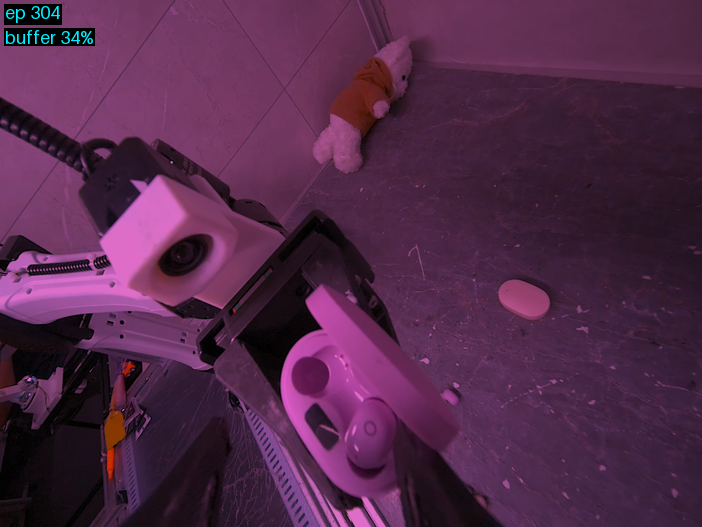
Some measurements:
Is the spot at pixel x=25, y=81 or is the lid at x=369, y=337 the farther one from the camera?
the spot at pixel x=25, y=81
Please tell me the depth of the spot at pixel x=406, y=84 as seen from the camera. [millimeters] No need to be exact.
about 745 millimetres
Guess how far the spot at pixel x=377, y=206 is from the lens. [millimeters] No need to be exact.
about 651 millimetres
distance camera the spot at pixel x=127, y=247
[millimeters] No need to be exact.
about 82 millimetres
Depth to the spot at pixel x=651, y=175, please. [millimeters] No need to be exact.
about 454 millimetres
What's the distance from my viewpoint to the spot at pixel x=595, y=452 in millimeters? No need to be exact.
about 365 millimetres
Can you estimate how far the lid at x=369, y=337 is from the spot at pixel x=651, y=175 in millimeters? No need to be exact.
about 553 millimetres
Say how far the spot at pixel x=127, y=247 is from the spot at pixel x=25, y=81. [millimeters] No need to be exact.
about 632 millimetres
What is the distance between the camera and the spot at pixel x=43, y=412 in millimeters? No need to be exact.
about 936 millimetres
